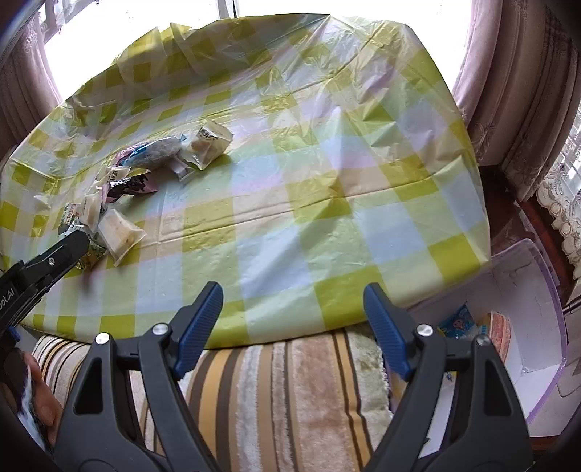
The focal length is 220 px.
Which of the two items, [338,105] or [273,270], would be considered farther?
[338,105]

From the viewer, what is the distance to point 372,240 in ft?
0.622

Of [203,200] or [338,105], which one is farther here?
[338,105]

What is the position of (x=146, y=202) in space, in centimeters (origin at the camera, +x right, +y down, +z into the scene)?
(-18.4, -2.9, 23.5)

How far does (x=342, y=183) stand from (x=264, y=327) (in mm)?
157

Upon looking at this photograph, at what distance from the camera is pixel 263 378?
0.371 ft

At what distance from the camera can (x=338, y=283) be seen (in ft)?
0.557

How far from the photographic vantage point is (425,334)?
0.219ft

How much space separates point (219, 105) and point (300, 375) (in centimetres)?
43.4

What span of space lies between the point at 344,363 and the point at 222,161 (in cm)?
25.3

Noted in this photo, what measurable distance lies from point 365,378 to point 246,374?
0.259 feet

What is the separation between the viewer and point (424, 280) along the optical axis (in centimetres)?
16.4

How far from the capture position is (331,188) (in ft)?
0.726

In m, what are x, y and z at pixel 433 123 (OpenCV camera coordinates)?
(0.168, -0.124, 0.211)

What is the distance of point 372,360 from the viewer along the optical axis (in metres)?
0.138

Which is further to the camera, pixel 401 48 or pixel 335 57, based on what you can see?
pixel 335 57

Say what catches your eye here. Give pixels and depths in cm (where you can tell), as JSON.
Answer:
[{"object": "white box", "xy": [537, 291]}, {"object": "orange-striped packet", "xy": [500, 332]}, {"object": "worktop", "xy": [326, 203], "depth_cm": 21.2}, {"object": "blue packet", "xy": [458, 321], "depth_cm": 23.0}]

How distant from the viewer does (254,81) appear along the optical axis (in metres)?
0.395
